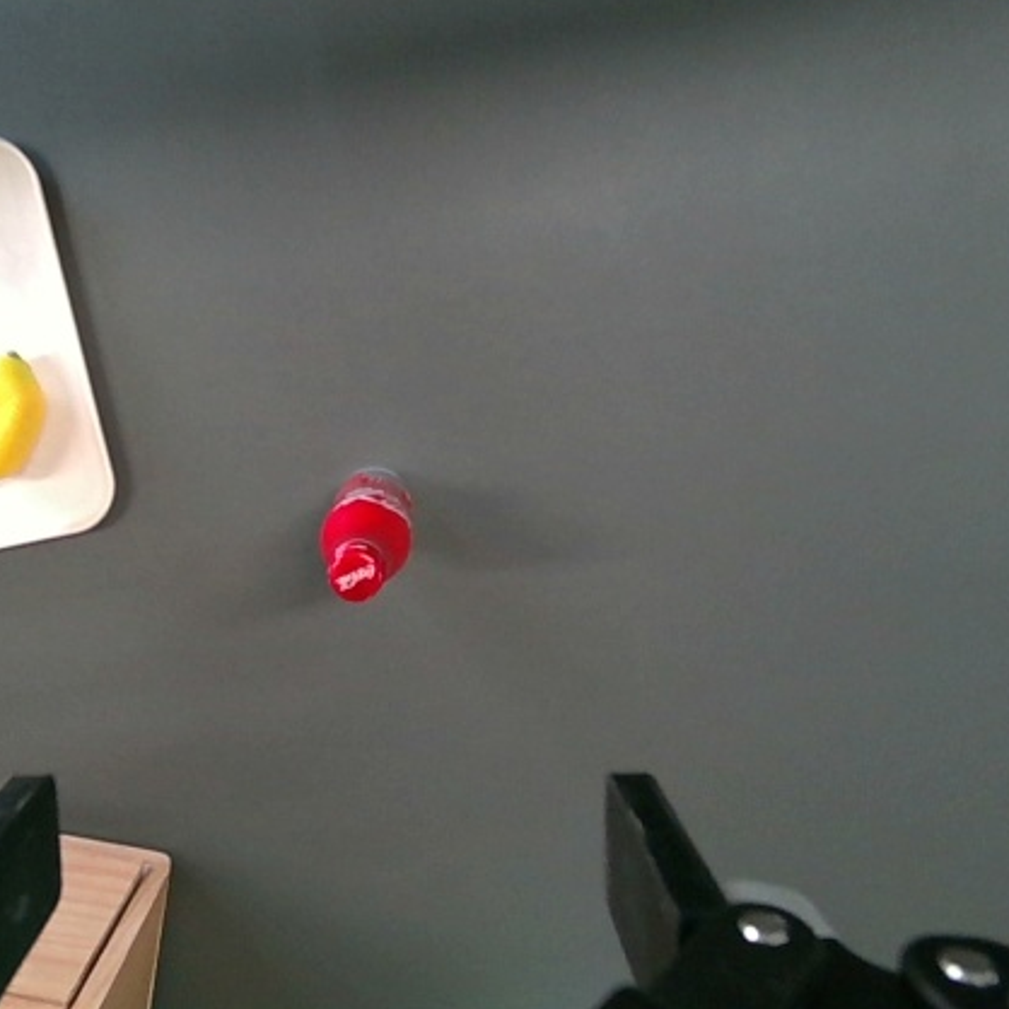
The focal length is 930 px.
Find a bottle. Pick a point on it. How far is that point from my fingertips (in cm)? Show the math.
Where the fingertips would meet: pixel (321, 791), depth ≈ 15.5 cm
Bottle: pixel (365, 532), depth ≈ 47.6 cm
Forward = object depth - fingertip depth = 47.6 - 15.5 = 32.1 cm
Right of the fingertips ≈ 0.2 cm
Down from the fingertips ≈ -2.3 cm
Distance = sqrt(forward^2 + right^2 + down^2) = sqrt(32.1^2 + 0.2^2 + (-2.3)^2) = 32.2 cm
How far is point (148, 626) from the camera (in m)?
0.638
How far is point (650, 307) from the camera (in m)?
0.601
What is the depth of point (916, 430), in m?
0.611
